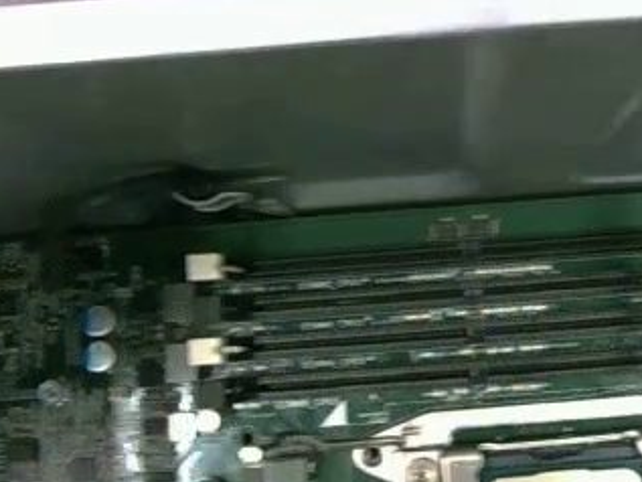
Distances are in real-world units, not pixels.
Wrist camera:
The straight-line distance between the spot at (233, 17) and the spot at (434, 288) is 149 mm.
The range from the camera to the spot at (39, 377) is 223 mm.
In camera coordinates, the spot at (535, 27) has a depth of 63 mm.
Measured point to point, the spot at (252, 33) and the spot at (148, 387) are 166 mm apart.
The straight-line distance between the spot at (254, 349) and the spot at (39, 377) is 58 mm.
The range from the camera to the spot at (252, 33) is 66 mm.
From the camera's viewpoint, the farther of the spot at (254, 349) and the spot at (233, 17) is the spot at (254, 349).
